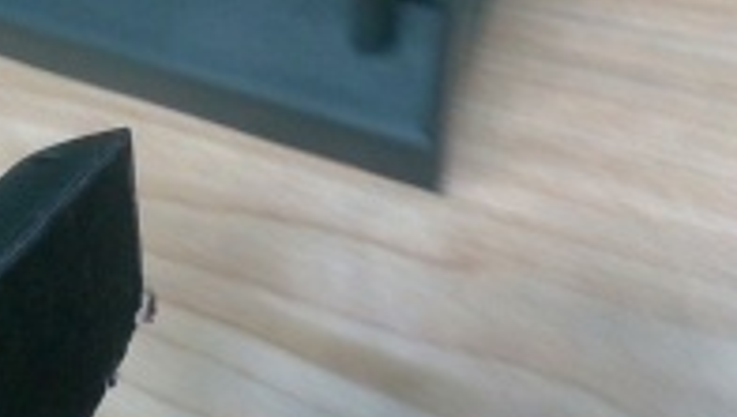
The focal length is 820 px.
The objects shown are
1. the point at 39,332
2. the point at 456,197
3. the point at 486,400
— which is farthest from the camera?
the point at 456,197

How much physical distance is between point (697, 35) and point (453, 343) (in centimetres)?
9.3

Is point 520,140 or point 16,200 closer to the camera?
point 16,200

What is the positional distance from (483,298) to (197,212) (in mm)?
56

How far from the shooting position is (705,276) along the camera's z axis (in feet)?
0.48

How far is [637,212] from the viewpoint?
153 millimetres

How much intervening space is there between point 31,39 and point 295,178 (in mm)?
66

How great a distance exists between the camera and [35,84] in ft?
0.58

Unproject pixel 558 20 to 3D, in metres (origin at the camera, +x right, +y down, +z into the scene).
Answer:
(0.043, -0.043, 0.182)

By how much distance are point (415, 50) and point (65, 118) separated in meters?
0.08

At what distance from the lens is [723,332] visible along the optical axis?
0.458 feet

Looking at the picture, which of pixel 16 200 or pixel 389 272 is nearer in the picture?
pixel 16 200

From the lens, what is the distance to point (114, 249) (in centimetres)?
8.9

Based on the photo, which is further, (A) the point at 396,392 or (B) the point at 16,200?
(A) the point at 396,392

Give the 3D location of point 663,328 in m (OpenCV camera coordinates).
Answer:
(0.050, 0.020, 0.140)

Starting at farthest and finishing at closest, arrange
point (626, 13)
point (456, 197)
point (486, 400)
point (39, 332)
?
point (626, 13), point (456, 197), point (486, 400), point (39, 332)

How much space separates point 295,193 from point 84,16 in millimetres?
59

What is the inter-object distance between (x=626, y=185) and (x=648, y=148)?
0.01 meters

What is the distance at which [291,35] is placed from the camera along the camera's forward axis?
15.9cm

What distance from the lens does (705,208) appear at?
15.3cm

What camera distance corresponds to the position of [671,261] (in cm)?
14.7

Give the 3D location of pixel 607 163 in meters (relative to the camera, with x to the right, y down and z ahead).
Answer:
(0.047, -0.009, 0.160)

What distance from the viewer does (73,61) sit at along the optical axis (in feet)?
0.57
